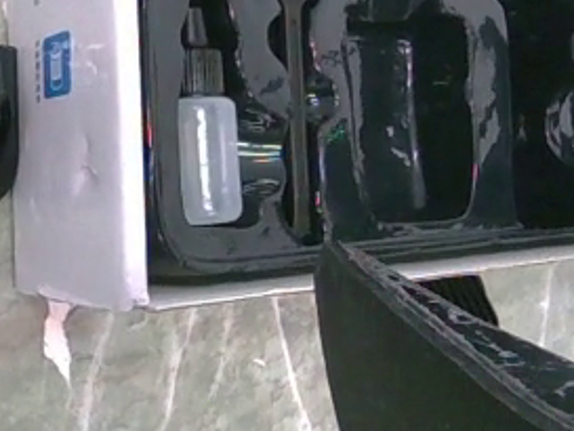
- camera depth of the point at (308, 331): 0.318m
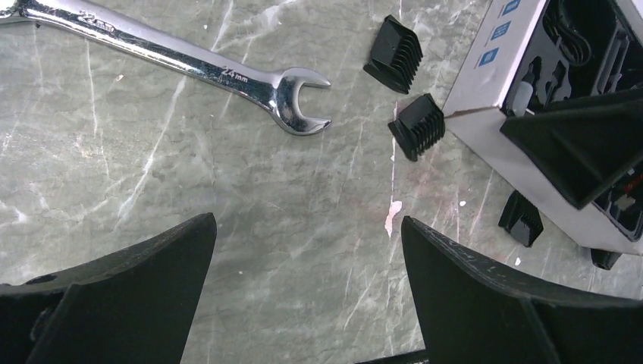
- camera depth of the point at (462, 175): 0.312m
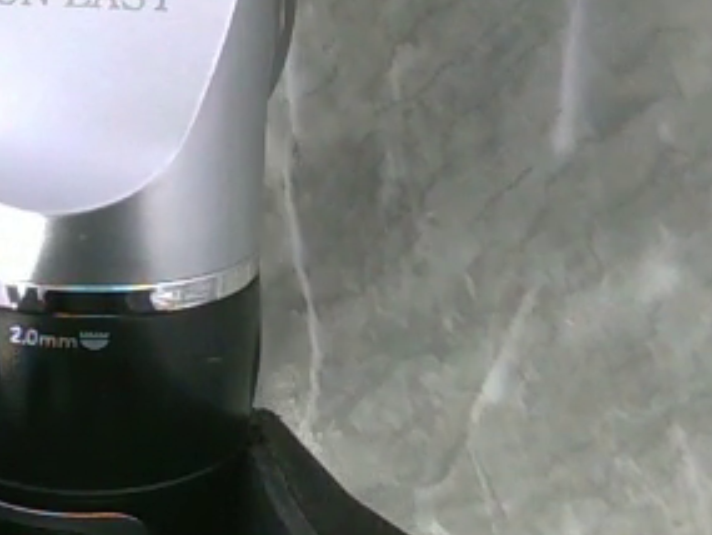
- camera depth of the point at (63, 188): 0.109m
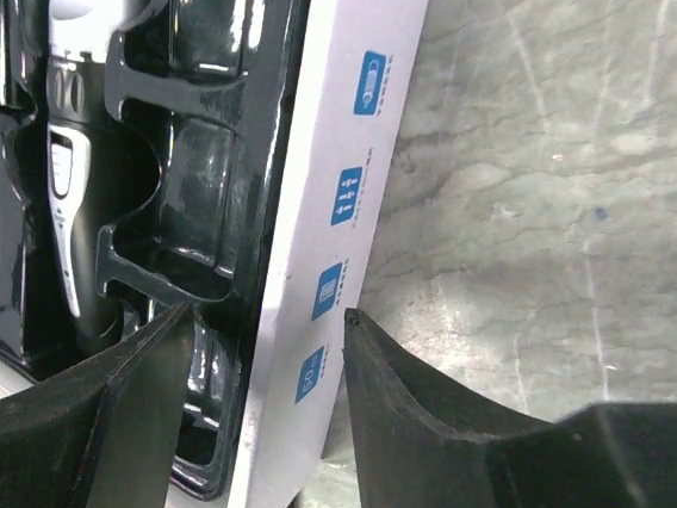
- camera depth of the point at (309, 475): 0.198m
